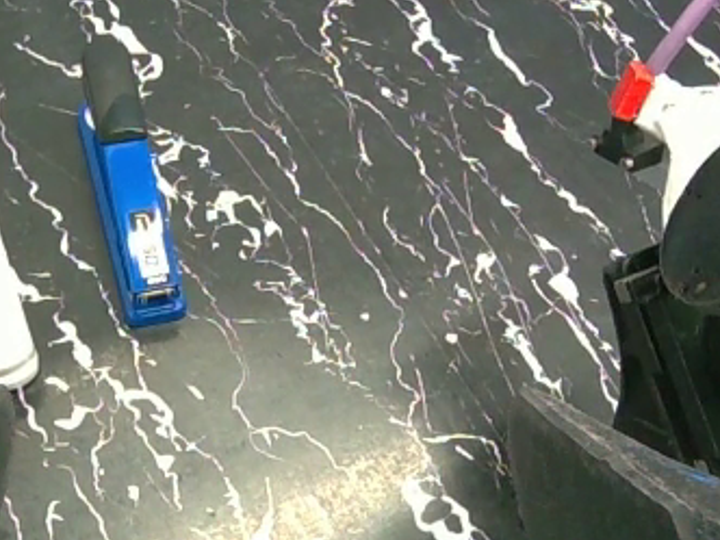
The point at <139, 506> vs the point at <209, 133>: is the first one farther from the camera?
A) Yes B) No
B
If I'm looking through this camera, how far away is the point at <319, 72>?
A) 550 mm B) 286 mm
A
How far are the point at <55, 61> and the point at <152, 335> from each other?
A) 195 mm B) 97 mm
A
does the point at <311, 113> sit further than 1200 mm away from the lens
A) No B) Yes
A
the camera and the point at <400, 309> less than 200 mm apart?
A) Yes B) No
B
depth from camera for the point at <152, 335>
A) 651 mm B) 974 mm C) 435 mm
C
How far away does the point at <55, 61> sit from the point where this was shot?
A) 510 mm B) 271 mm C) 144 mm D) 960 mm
A
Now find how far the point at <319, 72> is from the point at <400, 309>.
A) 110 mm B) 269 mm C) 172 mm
C
